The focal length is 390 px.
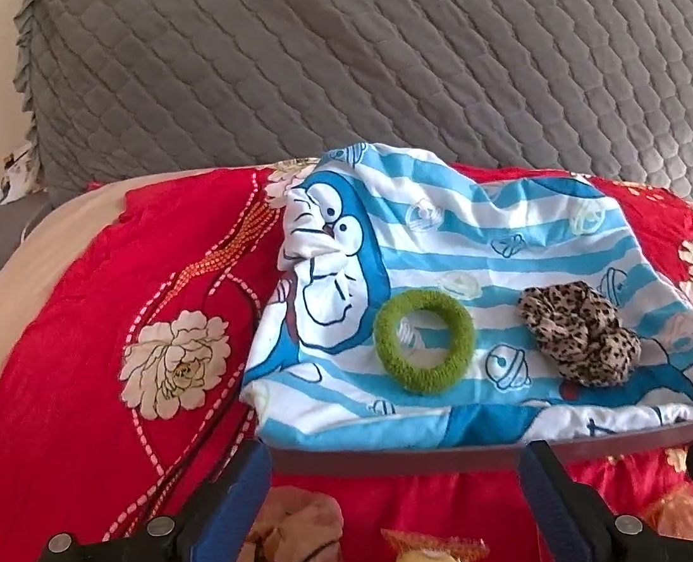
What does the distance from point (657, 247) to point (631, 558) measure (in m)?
0.425

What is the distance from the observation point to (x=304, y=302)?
266mm

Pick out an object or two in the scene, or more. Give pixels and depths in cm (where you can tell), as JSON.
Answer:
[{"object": "big grey quilted cushion", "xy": [405, 48], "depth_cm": 47.1}, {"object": "grey tray", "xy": [405, 460], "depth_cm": 18.1}, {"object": "green hair tie", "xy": [424, 341]}, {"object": "leopard-print scrunchie", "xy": [582, 332], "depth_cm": 22.9}, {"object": "blue striped cartoon cloth", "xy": [468, 250], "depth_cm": 34.1}]

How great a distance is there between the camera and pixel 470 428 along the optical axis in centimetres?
18.1

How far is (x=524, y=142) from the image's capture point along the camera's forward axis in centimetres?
53.2

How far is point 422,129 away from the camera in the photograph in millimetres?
534

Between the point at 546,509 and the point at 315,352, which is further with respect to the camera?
the point at 315,352

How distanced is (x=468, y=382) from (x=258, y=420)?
0.455ft

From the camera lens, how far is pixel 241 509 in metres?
0.086

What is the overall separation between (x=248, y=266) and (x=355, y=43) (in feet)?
1.171

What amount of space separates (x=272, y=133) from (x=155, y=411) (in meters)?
0.433

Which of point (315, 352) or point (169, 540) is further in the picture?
point (315, 352)

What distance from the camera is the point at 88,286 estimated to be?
310 millimetres

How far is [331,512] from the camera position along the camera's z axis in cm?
16.8

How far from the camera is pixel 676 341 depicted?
0.202 m

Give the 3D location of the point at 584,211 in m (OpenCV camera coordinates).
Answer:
(0.205, -0.069, 0.295)

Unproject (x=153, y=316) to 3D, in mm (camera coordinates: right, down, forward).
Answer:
(-154, 22, 282)
